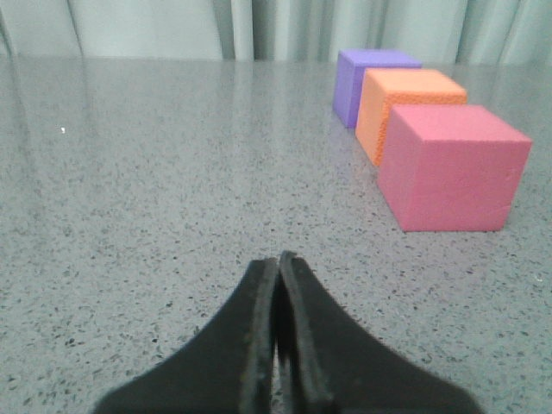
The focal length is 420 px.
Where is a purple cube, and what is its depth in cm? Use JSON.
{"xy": [354, 60], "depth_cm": 37.3}
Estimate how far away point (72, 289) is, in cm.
19.7
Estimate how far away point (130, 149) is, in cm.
33.3
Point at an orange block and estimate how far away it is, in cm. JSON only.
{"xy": [385, 86], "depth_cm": 30.0}
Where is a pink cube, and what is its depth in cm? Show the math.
Position in the image: (451, 170)
Edge pixels: (380, 167), (523, 169)
Size in pixels = √((523 − 380)² + (169 − 167)²) = 143 px
True size ≈ 8.2 cm
Distance from the camera = focal length × true size ÷ size in pixels = 420 × 8.2 ÷ 143 = 24.1 cm
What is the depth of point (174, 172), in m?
0.30
